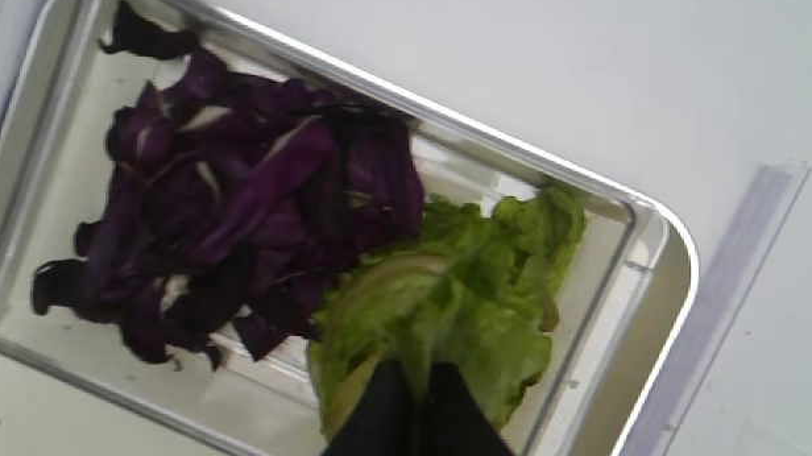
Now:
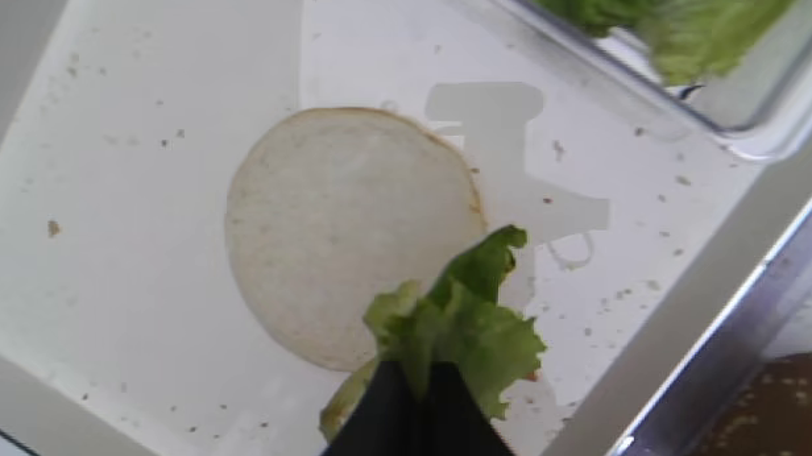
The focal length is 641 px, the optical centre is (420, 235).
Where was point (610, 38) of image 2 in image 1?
hidden
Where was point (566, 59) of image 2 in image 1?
hidden
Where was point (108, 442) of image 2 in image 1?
out of view
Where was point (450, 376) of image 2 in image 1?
on the gripper
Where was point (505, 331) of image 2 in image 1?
moved
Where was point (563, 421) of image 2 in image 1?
out of view
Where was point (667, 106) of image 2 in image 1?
out of view
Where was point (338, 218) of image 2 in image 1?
out of view
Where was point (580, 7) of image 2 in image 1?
hidden
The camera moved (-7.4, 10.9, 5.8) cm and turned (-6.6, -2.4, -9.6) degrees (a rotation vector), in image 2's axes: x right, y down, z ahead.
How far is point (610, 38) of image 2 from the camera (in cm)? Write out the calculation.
In image 1: hidden, so can't triangulate
Depth by eye ≈ 21.1 cm
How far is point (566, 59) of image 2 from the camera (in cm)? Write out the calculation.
In image 1: hidden, so can't triangulate
Depth by eye ≈ 21.9 cm
